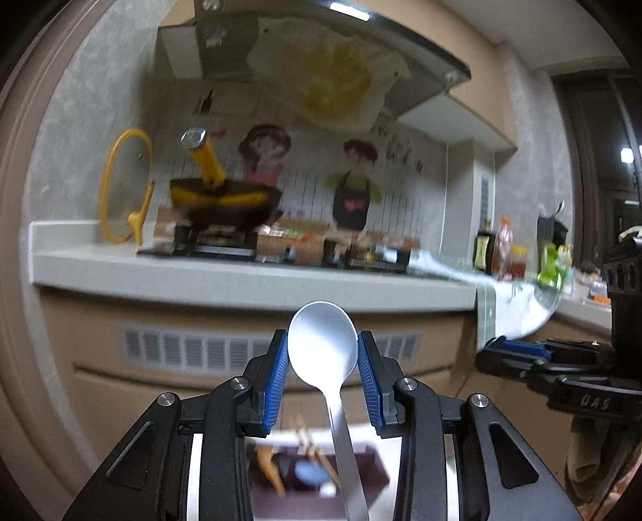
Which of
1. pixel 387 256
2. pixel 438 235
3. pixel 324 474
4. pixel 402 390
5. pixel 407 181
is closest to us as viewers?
pixel 402 390

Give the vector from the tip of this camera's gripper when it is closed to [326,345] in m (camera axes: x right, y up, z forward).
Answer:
(0.003, -0.003, -0.009)

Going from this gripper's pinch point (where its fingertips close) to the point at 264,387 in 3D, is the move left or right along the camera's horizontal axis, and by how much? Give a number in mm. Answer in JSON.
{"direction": "left", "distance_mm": 19}

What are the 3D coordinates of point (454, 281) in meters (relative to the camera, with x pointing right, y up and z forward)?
(0.295, -0.024, 0.494)

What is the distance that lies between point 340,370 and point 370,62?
0.857 m

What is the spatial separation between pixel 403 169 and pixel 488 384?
3.159ft

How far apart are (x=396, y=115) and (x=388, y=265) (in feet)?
2.498

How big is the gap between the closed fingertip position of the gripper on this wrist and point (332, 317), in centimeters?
1.1

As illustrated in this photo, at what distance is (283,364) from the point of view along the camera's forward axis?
103 mm

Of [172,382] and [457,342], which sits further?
[457,342]

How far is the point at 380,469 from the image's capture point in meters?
0.246

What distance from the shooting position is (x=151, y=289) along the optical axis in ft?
0.932

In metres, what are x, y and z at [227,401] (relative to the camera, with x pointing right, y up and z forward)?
(-0.030, -0.042, 0.067)

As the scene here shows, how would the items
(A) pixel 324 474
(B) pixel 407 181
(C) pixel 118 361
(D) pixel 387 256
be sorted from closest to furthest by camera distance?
1. (A) pixel 324 474
2. (C) pixel 118 361
3. (D) pixel 387 256
4. (B) pixel 407 181

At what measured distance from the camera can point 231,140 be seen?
79.2 cm

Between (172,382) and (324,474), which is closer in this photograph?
(324,474)

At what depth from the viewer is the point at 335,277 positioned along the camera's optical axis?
373mm

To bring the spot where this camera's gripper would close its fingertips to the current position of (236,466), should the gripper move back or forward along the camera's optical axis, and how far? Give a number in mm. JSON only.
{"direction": "back", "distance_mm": 86}

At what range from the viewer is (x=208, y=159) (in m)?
0.326

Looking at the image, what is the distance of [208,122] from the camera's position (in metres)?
0.747

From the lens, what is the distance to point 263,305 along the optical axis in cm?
34.2

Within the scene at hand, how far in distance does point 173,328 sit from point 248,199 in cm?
30.1

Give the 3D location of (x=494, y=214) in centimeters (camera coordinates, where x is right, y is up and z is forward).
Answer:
(87.3, 28.2, 100.4)

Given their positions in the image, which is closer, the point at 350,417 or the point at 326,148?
the point at 350,417

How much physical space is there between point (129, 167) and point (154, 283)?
42.4cm

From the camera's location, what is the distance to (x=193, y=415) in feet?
0.205

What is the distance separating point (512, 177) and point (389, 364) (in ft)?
4.279
